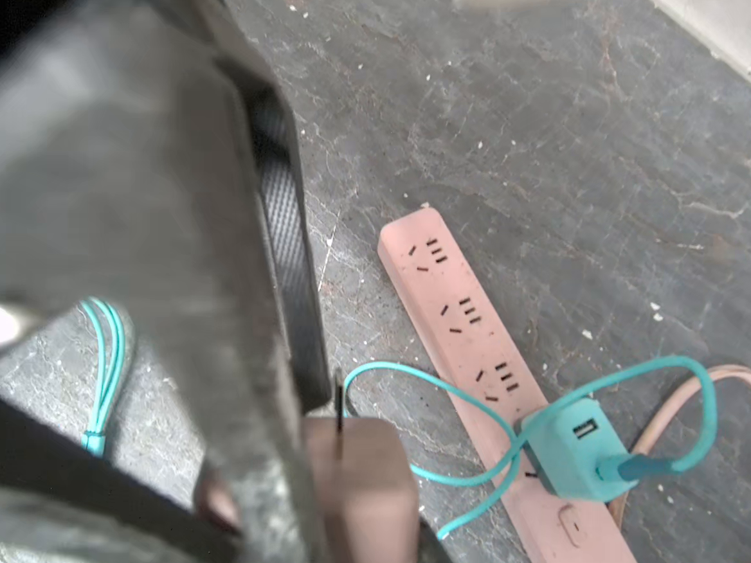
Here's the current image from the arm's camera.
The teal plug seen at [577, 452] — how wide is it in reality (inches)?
about 1.7 in
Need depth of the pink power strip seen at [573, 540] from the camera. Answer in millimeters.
about 230 mm
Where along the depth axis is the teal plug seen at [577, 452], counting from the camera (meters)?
about 0.202 m
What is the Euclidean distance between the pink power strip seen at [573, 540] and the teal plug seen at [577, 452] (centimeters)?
about 6.2 cm
